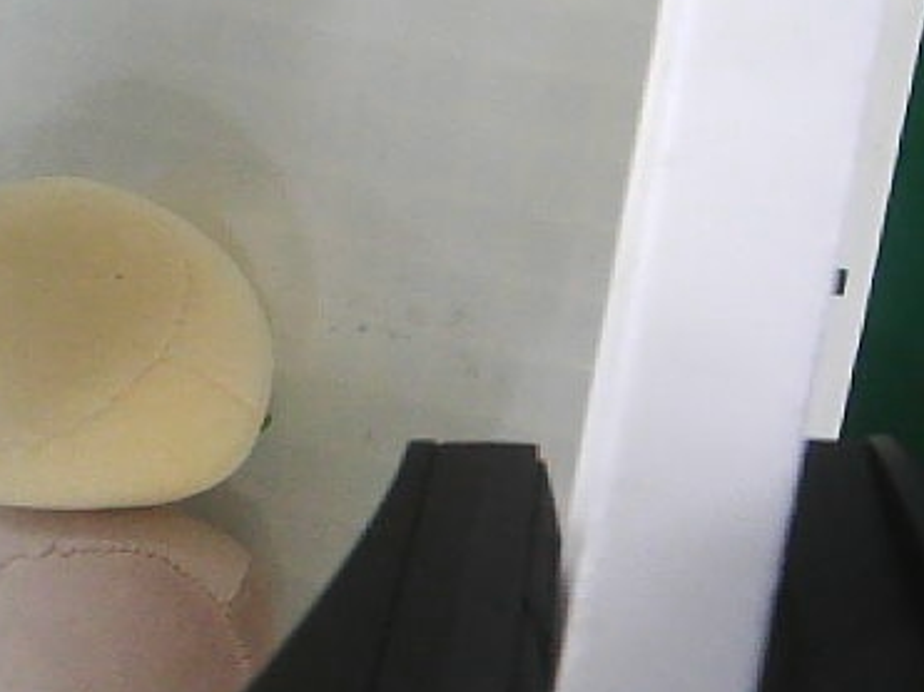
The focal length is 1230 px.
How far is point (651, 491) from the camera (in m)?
0.09
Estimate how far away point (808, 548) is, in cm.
9.3
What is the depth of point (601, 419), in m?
0.09
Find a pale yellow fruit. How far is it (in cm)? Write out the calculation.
Pixel: (66, 349)
Edge pixels: (64, 177), (64, 506)
Size in the image = 506 − 177 = 329 px
Physical size ≈ 7.5 cm
Depth = focal length × physical size ÷ size in the image = 1230 × 7.5 ÷ 329 = 28.0 cm
